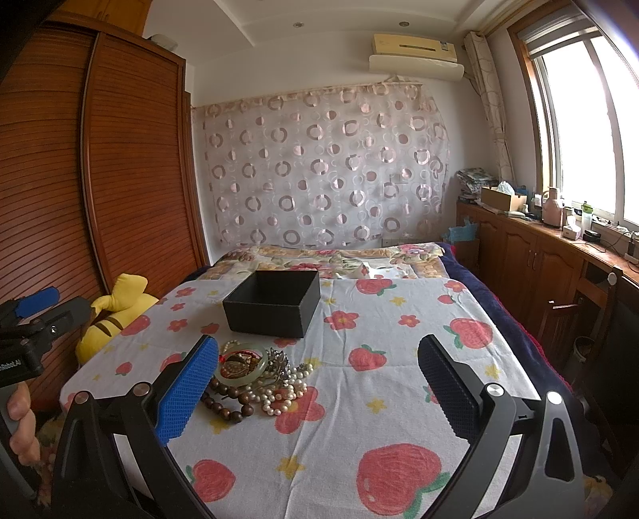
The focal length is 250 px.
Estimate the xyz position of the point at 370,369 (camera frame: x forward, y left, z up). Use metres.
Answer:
(0.283, -0.064, -0.124)

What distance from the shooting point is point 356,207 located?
2.14 m

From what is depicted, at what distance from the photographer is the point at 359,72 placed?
5.471ft

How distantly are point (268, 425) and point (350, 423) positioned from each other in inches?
3.34

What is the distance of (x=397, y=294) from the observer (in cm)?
45.4

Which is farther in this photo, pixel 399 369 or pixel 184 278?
pixel 184 278

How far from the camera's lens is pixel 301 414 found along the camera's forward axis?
9.02 inches

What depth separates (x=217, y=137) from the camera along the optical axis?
77.92 inches

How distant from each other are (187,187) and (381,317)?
53.80 inches

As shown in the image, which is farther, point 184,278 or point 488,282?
point 488,282

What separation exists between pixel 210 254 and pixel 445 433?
8.515ft

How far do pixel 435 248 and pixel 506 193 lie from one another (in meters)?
0.72

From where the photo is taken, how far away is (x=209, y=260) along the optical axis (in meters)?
2.41

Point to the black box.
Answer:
(274,303)

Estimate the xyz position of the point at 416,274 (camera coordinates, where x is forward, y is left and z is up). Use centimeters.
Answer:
(114.2, -47.9, -2.8)

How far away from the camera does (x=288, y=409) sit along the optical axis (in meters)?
0.24

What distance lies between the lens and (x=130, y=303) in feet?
2.08
